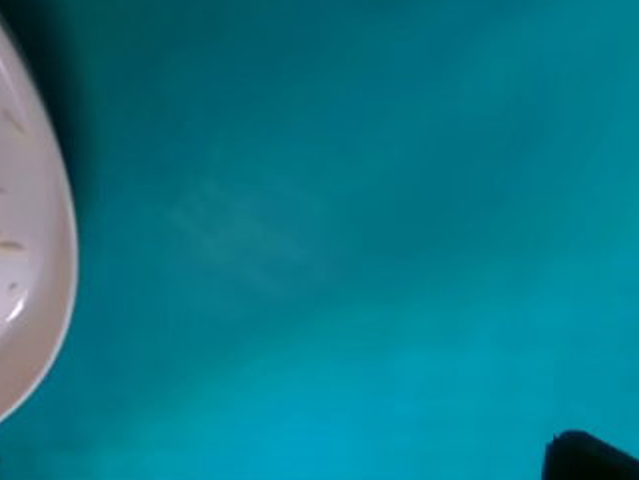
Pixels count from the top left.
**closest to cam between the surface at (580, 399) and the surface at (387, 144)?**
The surface at (387, 144) is closer.

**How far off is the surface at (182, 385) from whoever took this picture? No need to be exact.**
About 0.19 meters.

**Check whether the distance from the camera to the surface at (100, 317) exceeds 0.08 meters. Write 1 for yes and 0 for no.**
1

